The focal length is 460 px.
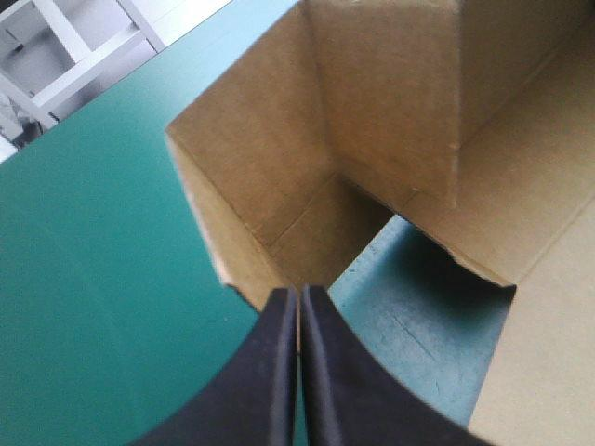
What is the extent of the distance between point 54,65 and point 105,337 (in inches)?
89.60

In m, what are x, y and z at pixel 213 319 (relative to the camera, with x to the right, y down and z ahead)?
(-0.067, 0.100, 0.386)

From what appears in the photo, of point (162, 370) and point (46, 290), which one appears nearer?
point (162, 370)

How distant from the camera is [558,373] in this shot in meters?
0.287

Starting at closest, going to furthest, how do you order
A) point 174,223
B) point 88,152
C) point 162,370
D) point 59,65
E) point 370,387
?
1. point 370,387
2. point 162,370
3. point 174,223
4. point 88,152
5. point 59,65

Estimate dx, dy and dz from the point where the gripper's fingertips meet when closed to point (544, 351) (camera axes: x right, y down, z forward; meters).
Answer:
(0.158, 0.065, 0.176)

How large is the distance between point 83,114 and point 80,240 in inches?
8.07

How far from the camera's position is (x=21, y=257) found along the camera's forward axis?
1.650 ft

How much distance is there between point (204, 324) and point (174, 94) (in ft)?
1.014

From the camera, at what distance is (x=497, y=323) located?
1.031 ft

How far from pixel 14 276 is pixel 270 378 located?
0.509 metres

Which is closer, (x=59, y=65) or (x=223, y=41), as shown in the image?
(x=223, y=41)

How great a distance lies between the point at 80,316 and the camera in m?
0.433

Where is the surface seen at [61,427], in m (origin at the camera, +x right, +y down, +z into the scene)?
(-0.188, 0.185, 0.377)

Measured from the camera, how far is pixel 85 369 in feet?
1.313

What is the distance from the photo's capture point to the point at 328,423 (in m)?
0.065

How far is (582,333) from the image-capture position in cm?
29.4

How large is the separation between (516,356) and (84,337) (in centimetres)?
35.4

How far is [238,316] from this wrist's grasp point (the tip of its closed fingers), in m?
0.273

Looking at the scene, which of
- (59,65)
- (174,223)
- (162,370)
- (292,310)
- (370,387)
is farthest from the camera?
(59,65)

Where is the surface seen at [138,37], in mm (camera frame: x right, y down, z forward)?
(-615, -647, 1840)

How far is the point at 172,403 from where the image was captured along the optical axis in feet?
1.176

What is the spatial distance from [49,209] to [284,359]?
52.5cm

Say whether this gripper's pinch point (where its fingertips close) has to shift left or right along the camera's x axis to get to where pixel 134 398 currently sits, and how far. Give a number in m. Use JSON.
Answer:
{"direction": "left", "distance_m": 0.129}

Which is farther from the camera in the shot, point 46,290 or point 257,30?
point 257,30

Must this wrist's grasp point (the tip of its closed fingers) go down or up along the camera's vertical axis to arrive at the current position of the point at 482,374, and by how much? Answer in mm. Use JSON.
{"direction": "down", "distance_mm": 82}

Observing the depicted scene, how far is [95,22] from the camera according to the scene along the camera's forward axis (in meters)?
2.324
